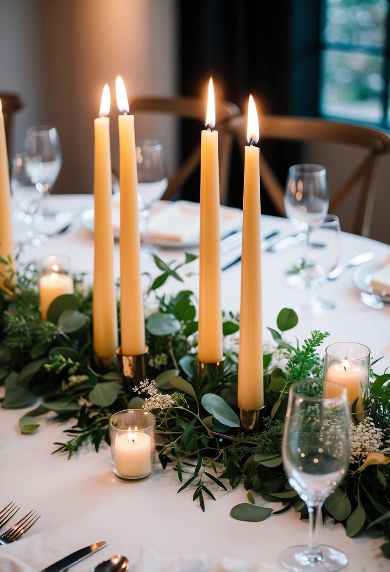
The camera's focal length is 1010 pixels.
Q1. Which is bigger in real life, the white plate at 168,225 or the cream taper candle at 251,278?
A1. If the white plate at 168,225 and the cream taper candle at 251,278 were placed side by side, the bigger would be the cream taper candle.

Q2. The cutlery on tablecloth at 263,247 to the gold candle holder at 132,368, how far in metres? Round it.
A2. The distance separating the cutlery on tablecloth at 263,247 and the gold candle holder at 132,368 is roughly 0.5m.

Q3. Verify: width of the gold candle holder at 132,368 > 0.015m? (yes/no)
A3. yes

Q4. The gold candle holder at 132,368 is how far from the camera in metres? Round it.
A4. The gold candle holder at 132,368 sits 1.0m from the camera.

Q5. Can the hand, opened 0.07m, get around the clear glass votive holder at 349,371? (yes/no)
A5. yes

